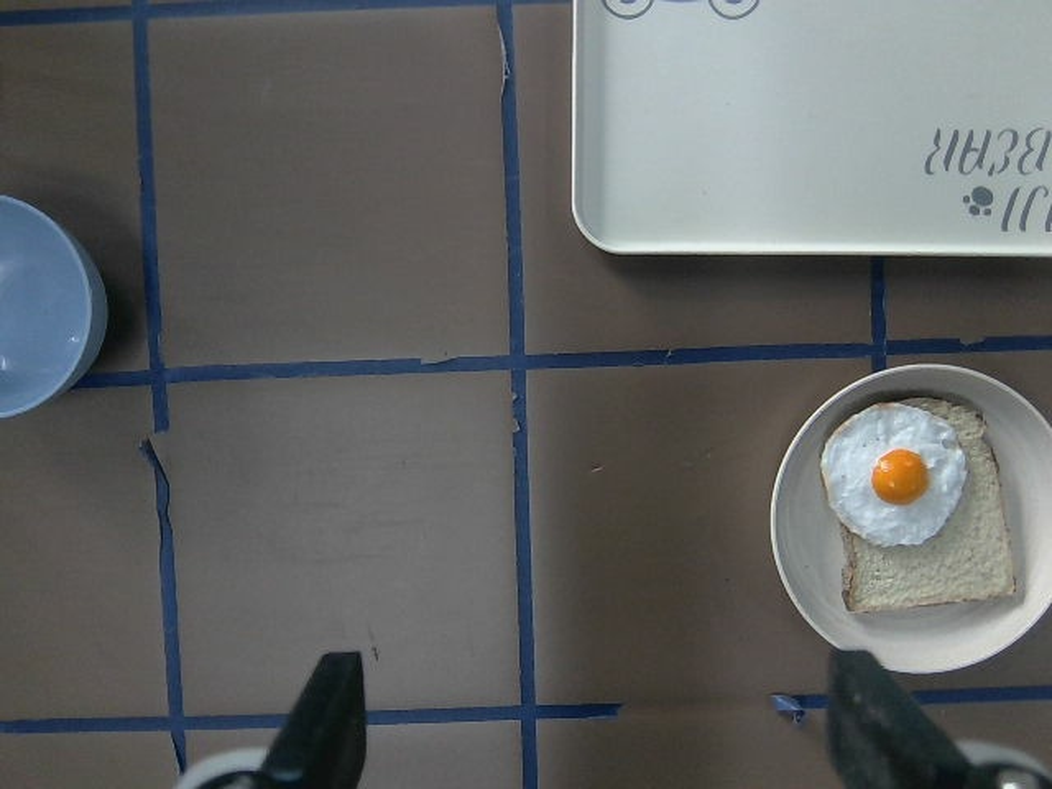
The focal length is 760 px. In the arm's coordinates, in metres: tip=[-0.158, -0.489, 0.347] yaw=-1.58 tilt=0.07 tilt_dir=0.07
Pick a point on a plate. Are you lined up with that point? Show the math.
Plate: at (926, 640)
Where the gripper would land: (552, 461)
Error right in the picture ≈ 0.246 m
Error up in the picture ≈ -0.122 m
Picture right, in the arm's axes = (cos(yaw), sin(yaw)) = (cos(-1.58), sin(-1.58)) = (-0.009, -1.000)
Picture up, in the arm's axes = (-sin(yaw), cos(yaw)) = (1.000, -0.009)
Move = error right * picture right + error up * picture up = 0.246 * (-0.009, -1.000) + (-0.122) * (1.000, -0.009) = (-0.124, -0.245) m
Target = tip + move = (-0.158, -0.489) + (-0.124, -0.245) = (-0.282, -0.734) m
Length of the move = sqrt((-0.124)^2 + (-0.245)^2) = 0.275 m
Lined up (within 0.02 m)? 0.275 >= 0.02, so no
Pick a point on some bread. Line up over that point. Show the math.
Bread: at (962, 566)
Where the gripper would land: (552, 461)
Error right in the picture ≈ 0.266 m
Error up in the picture ≈ -0.071 m
Picture right, in the arm's axes = (cos(yaw), sin(yaw)) = (cos(-1.58), sin(-1.58)) = (-0.009, -1.000)
Picture up, in the arm's axes = (-sin(yaw), cos(yaw)) = (1.000, -0.009)
Move = error right * picture right + error up * picture up = 0.266 * (-0.009, -1.000) + (-0.071) * (1.000, -0.009) = (-0.073, -0.265) m
Target = tip + move = (-0.158, -0.489) + (-0.073, -0.265) = (-0.231, -0.754) m
Length of the move = sqrt((-0.073)^2 + (-0.265)^2) = 0.275 m
Already lined up (within 0.02 m)? 0.275 >= 0.02, so no
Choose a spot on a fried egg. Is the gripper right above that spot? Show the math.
Fried egg: at (893, 461)
Where the gripper would land: (552, 461)
Error right in the picture ≈ 0.213 m
Error up in the picture ≈ 0.001 m
Picture right, in the arm's axes = (cos(yaw), sin(yaw)) = (cos(-1.58), sin(-1.58)) = (-0.009, -1.000)
Picture up, in the arm's axes = (-sin(yaw), cos(yaw)) = (1.000, -0.009)
Move = error right * picture right + error up * picture up = 0.213 * (-0.009, -1.000) + 0.001 * (1.000, -0.009) = (-0.001, -0.213) m
Target = tip + move = (-0.158, -0.489) + (-0.001, -0.213) = (-0.159, -0.702) m
Length of the move = sqrt((-0.001)^2 + (-0.213)^2) = 0.213 m
Lined up (within 0.02 m)? 0.213 >= 0.02, so no
